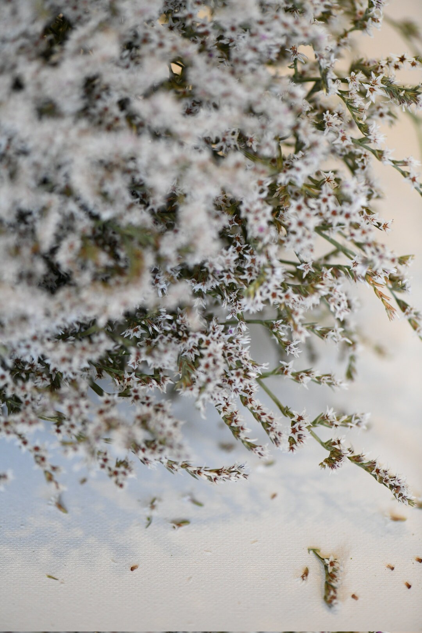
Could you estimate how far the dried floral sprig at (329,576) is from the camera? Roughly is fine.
around 10 in
